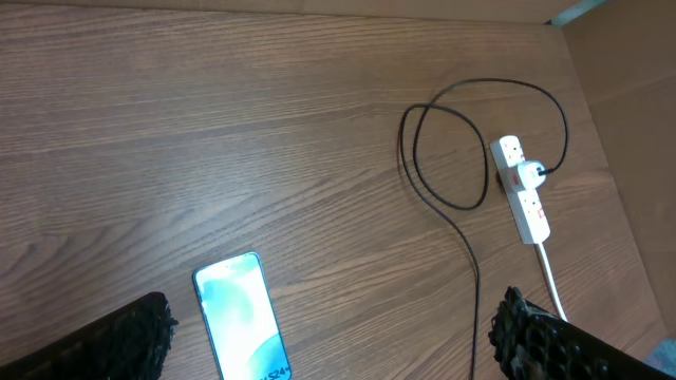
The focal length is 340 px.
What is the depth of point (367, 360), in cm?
46.2
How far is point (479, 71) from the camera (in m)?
0.692
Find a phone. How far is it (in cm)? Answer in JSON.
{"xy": [245, 337], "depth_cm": 39.3}
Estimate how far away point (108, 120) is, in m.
0.379
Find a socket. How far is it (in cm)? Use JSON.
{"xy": [505, 148], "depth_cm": 64.2}
